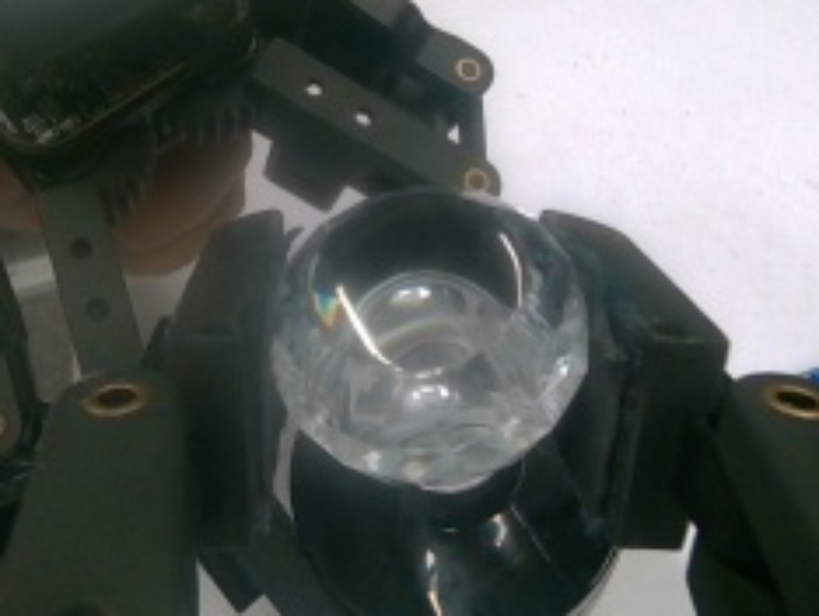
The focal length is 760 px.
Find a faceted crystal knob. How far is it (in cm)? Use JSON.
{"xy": [428, 337], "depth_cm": 8.8}
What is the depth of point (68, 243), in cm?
12.0
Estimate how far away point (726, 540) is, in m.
0.068
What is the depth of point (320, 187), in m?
0.152
